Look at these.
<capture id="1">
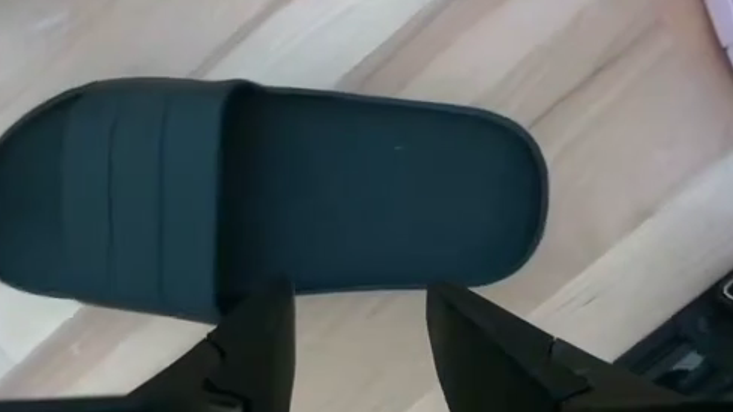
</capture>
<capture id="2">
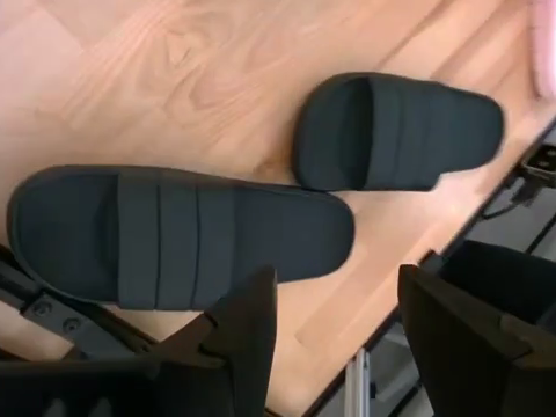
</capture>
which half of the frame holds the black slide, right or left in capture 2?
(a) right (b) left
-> a
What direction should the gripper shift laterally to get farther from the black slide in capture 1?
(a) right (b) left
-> a
